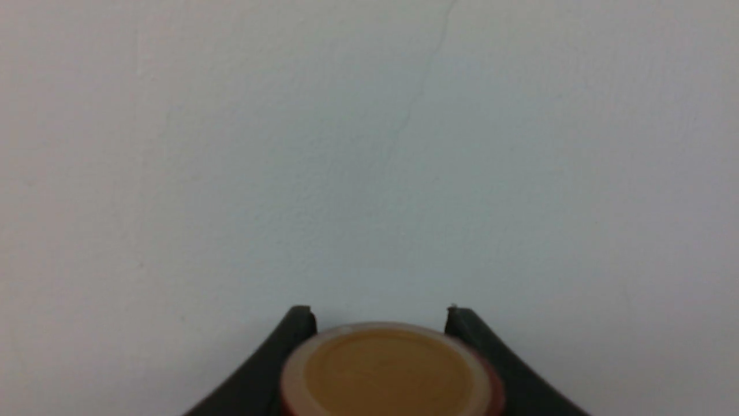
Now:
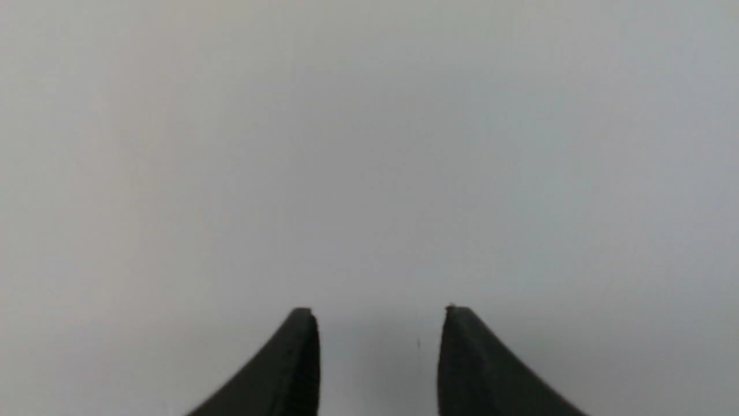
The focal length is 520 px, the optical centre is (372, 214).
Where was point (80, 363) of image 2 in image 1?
out of view
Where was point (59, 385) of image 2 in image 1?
out of view
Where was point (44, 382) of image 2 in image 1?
out of view
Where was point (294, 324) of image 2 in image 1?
on the gripper
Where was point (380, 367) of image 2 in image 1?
out of view
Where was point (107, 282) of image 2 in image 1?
out of view
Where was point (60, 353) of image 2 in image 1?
out of view
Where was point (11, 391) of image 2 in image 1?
out of view
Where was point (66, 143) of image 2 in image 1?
out of view
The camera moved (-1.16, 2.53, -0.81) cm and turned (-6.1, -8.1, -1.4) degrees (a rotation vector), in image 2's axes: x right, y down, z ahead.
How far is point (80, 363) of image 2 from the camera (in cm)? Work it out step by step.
Same point in image 1: out of view, so can't triangulate
Depth by eye ≈ 17.3 cm
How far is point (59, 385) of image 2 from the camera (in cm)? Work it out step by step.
Same point in image 1: out of view, so can't triangulate
Depth by eye ≈ 17.4 cm
